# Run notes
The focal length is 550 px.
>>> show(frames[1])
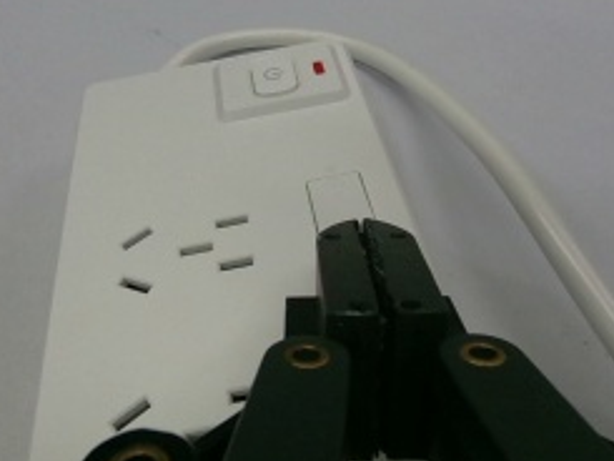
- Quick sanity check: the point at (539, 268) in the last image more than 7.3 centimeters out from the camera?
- Yep.
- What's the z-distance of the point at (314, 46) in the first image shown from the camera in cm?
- 17.0 centimeters.
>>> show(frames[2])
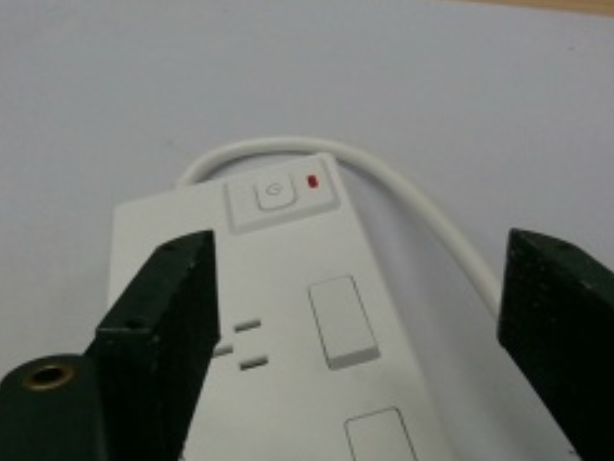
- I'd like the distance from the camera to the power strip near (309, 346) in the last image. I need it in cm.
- 14.8 centimeters.
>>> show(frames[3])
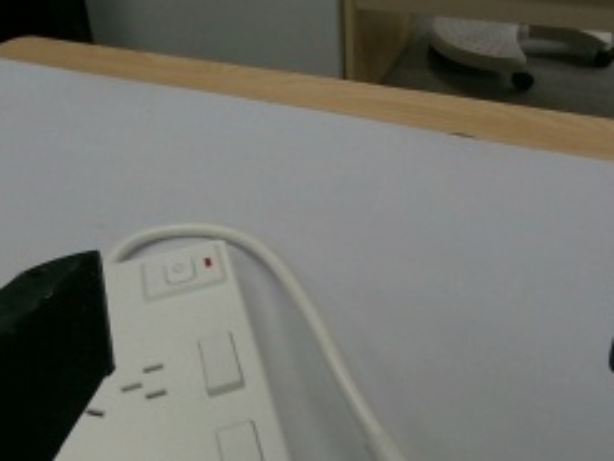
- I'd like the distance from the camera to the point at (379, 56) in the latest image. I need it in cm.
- 167.4 centimeters.
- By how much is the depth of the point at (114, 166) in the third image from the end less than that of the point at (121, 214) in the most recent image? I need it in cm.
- 18.8 centimeters.
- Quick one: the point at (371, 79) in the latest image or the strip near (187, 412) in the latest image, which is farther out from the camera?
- The point at (371, 79) in the latest image.
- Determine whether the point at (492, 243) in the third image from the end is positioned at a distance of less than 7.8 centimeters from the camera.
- Nope.
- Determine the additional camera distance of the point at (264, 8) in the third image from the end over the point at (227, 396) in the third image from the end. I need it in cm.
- 13.8 centimeters.
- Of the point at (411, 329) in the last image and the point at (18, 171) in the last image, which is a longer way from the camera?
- The point at (18, 171) in the last image.
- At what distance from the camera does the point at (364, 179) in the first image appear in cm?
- 13.5 centimeters.
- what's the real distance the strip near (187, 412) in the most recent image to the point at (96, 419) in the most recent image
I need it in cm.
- 3.3 centimeters.
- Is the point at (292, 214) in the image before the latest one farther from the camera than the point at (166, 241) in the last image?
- Nope.
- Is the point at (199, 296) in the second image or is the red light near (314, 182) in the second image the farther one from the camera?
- The red light near (314, 182) in the second image.
